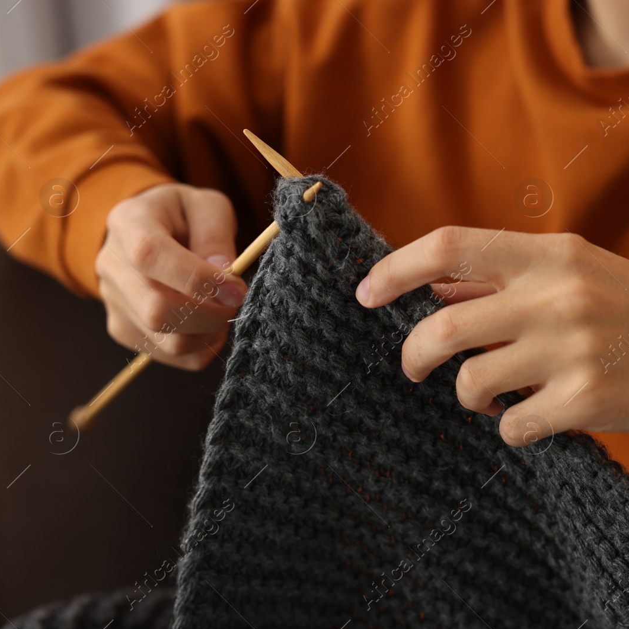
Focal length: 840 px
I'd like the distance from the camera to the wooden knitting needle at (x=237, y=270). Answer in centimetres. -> 38.9 centimetres.
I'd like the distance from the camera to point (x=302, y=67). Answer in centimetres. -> 54.5 centimetres.
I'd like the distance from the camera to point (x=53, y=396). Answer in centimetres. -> 53.9 centimetres.
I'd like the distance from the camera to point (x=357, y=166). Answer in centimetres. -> 56.3 centimetres.
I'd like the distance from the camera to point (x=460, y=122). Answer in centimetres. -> 54.5 centimetres.
